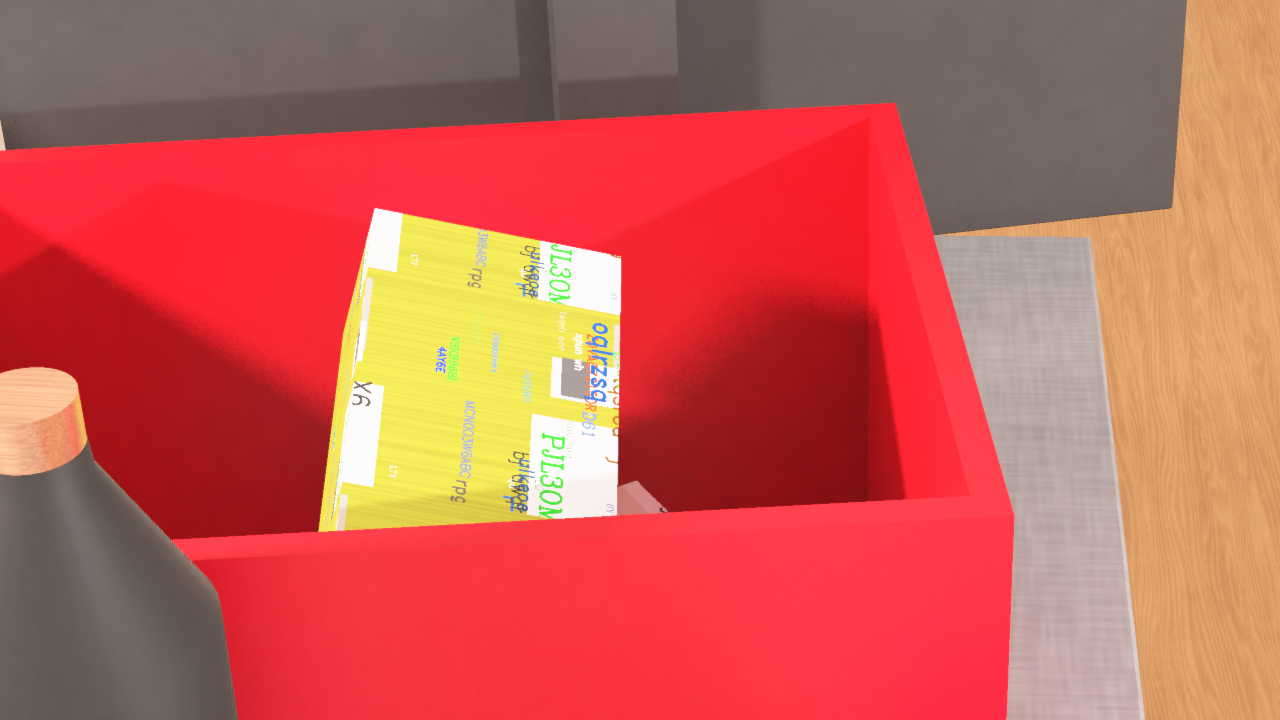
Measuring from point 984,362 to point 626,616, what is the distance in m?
0.530

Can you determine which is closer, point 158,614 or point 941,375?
point 158,614

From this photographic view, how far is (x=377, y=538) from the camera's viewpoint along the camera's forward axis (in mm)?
794

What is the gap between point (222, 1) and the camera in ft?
3.769

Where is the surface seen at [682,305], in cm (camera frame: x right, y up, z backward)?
(1.8, 2.3, -108.0)

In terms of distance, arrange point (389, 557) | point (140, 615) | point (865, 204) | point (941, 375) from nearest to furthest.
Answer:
point (140, 615)
point (389, 557)
point (941, 375)
point (865, 204)

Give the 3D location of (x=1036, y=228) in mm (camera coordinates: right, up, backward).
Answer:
(477, 158, -3109)

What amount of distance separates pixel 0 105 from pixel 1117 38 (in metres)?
0.520

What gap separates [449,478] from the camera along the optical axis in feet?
2.837

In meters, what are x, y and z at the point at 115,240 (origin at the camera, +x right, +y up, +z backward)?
(-0.214, 0.049, -1.055)

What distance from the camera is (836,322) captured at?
1087 millimetres

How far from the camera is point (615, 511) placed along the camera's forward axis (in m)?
0.874

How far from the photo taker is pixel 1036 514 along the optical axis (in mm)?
1180

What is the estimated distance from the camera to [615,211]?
105.6 centimetres

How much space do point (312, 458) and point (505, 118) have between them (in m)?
0.194

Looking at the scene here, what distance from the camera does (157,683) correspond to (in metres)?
0.711

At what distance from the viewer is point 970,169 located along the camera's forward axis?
1.252 metres

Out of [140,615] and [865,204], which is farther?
[865,204]

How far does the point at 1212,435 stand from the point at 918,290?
1.854m

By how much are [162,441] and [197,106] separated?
16.4 centimetres

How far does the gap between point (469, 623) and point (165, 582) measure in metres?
0.116

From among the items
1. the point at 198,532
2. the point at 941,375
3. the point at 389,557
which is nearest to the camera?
the point at 389,557

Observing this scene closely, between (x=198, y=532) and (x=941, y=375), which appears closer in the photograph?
(x=941, y=375)
